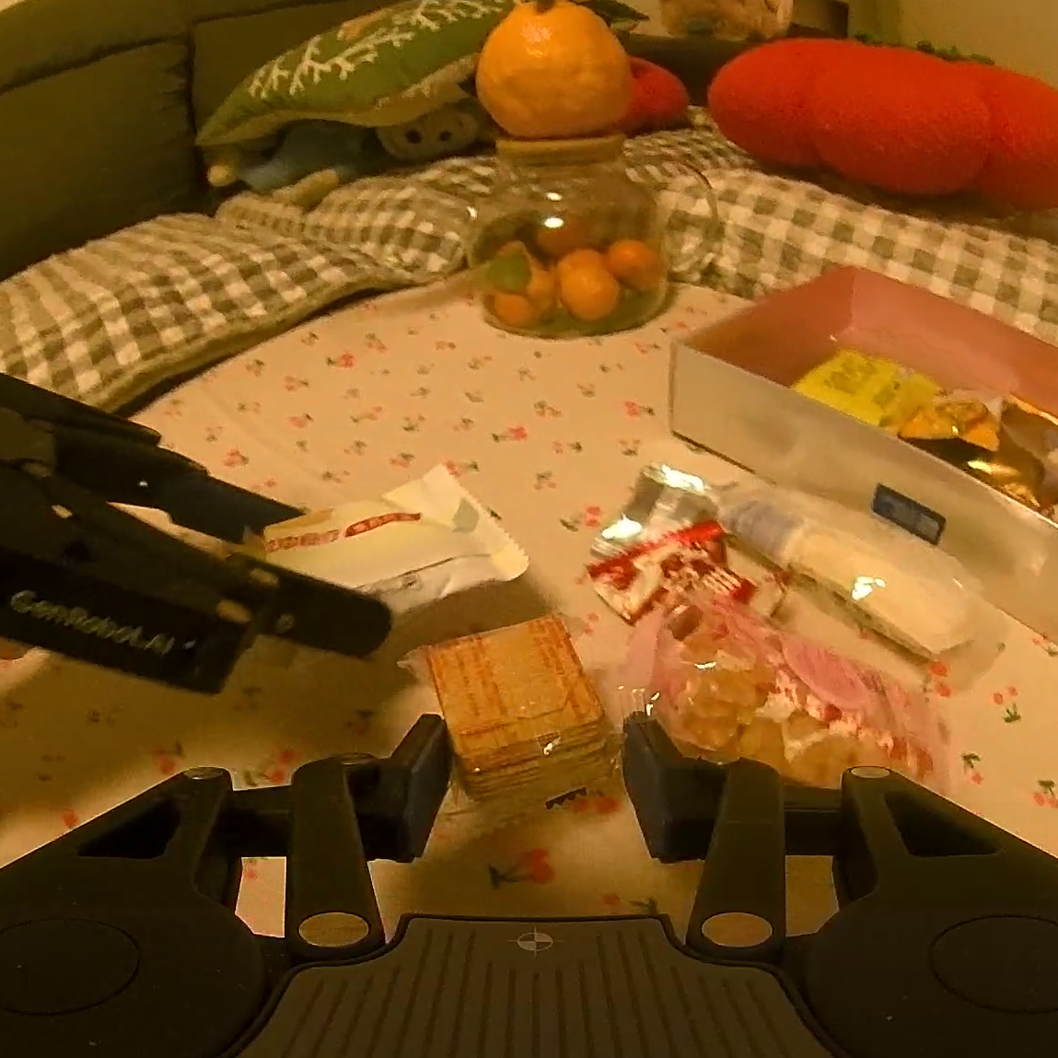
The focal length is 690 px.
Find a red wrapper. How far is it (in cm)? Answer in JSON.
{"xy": [634, 581], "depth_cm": 23.9}
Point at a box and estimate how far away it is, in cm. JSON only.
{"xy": [731, 402], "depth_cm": 28.8}
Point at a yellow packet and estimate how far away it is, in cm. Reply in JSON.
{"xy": [875, 390], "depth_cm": 30.1}
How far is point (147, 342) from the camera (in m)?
0.371
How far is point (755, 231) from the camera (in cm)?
43.2
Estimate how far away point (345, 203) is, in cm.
58.2
